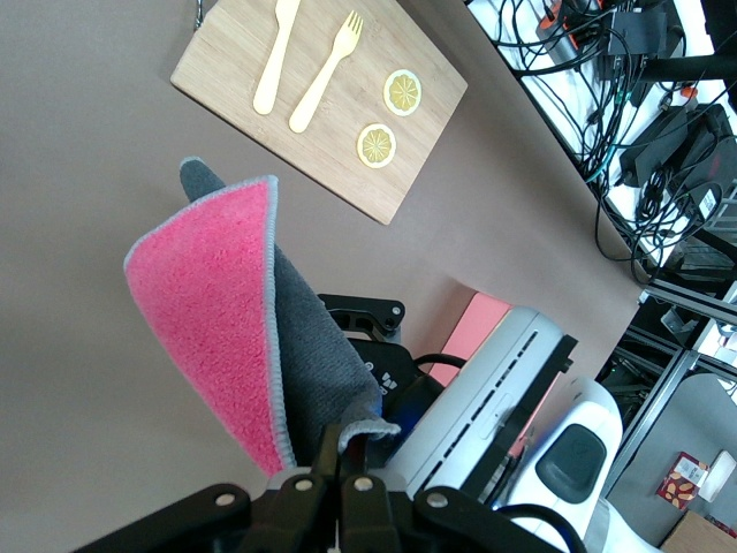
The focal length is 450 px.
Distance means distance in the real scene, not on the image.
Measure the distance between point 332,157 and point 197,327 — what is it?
465 mm

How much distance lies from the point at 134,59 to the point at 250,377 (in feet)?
1.439

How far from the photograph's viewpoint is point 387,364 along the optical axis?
241 millimetres

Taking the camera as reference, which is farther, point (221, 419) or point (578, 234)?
point (578, 234)

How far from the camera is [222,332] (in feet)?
0.558

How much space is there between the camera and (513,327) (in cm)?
21.9

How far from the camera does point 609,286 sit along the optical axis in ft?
3.616

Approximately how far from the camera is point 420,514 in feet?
0.347

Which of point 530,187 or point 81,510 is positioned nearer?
point 81,510

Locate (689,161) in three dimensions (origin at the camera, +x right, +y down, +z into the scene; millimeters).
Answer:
(730, -275, 1018)

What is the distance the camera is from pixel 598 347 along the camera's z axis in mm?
1180

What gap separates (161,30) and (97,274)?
0.272 meters

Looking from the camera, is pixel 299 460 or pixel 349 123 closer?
pixel 299 460

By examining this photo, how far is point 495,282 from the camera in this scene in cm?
87.1

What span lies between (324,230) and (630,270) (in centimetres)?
87.8

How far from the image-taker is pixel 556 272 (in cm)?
96.6

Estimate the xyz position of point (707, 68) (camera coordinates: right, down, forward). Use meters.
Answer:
(0.607, -0.385, 0.802)

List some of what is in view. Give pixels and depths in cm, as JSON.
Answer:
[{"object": "cloth", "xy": [207, 301], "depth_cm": 17.4}]
